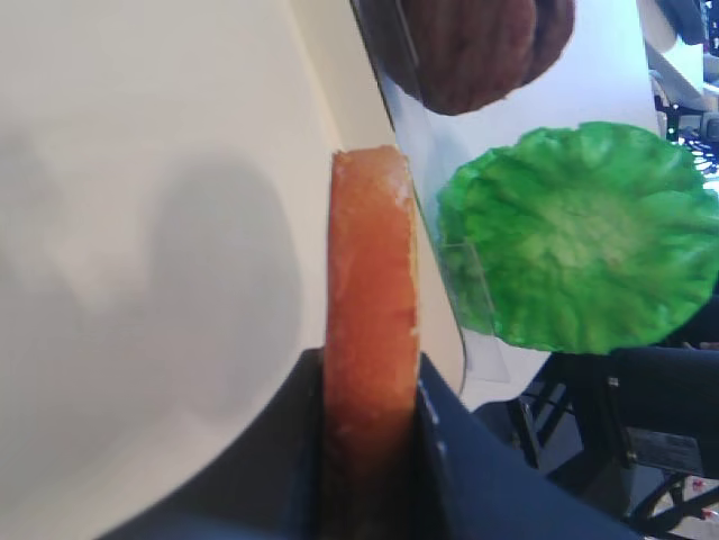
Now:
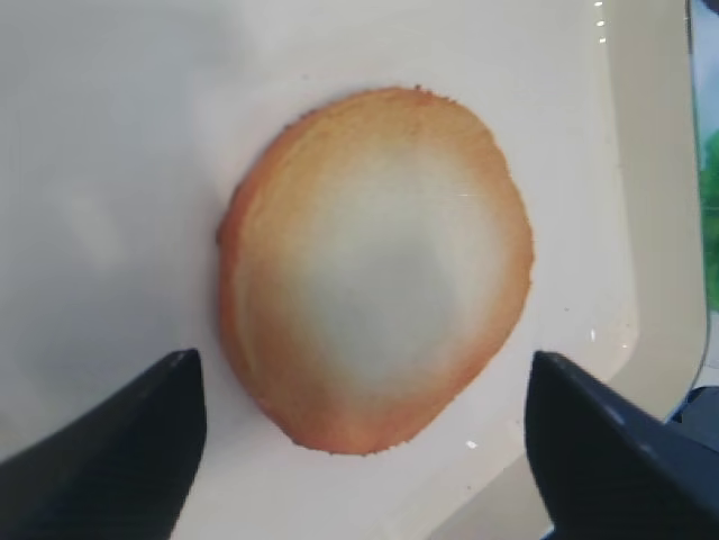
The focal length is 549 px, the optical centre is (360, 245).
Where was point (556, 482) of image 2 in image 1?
on the gripper
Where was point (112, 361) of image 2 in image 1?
out of view
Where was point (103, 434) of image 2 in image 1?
on the gripper
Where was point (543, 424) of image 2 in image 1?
on the gripper
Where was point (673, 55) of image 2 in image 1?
[385, 129]
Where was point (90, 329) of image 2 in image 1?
out of view
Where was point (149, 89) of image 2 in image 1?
out of view
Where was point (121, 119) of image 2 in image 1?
out of view
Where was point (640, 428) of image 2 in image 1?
on the gripper
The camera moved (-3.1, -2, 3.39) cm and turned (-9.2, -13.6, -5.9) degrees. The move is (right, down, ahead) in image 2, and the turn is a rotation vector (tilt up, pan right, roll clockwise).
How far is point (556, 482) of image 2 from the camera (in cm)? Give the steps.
Match in image 1: it moves with the camera, so can't triangulate
Estimated depth ≈ 10.3 cm
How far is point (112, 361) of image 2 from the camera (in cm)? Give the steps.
Match in image 1: out of view, so can't triangulate
Estimated depth ≈ 12.5 cm
